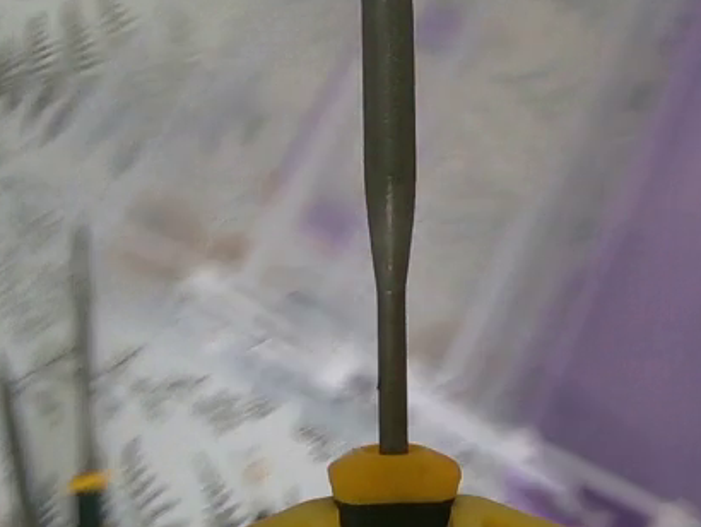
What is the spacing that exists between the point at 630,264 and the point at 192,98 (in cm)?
22.1

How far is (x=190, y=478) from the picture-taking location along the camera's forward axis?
282 millimetres

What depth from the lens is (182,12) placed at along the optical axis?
0.35 metres

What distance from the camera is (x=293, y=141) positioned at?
0.32 metres

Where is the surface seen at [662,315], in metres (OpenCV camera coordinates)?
(0.137, 0.023, 0.284)

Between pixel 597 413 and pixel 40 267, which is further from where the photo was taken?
pixel 40 267

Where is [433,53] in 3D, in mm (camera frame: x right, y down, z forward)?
(41, -103, 328)

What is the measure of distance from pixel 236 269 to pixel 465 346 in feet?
0.35

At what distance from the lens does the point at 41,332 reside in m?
0.30

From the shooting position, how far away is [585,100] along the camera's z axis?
31.5 cm

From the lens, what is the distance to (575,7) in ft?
1.08

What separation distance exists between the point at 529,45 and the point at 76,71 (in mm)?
225

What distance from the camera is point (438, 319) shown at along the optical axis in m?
0.29

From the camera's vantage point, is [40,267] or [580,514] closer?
[580,514]

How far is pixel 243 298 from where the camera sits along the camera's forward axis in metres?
0.30

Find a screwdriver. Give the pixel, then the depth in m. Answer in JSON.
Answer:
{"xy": [383, 209], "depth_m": 0.091}

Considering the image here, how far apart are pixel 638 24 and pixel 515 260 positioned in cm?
13.9

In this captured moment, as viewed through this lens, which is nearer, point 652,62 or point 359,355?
point 359,355
